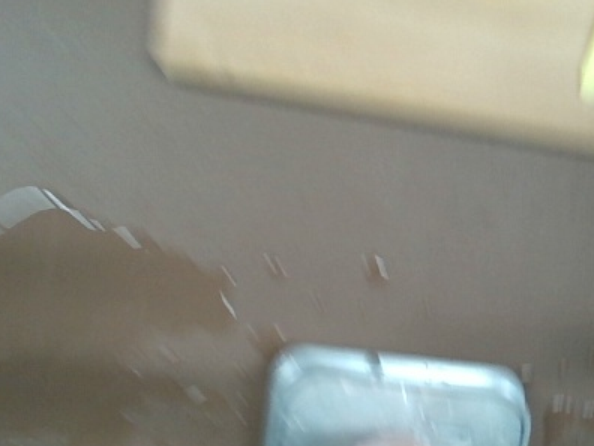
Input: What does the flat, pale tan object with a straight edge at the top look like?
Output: A wooden board
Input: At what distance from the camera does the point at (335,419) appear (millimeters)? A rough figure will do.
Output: 293 millimeters
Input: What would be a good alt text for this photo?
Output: A blurry view of a brown surface with shiny wet-looking patches and parts of a few objects.
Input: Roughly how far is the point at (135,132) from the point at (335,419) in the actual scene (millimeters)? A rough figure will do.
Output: 187 millimeters
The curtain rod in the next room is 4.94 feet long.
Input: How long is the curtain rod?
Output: 4.94 feet
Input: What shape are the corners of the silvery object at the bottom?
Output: Rounded
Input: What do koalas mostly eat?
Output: Koalas mostly eat eucalyptus leaves.
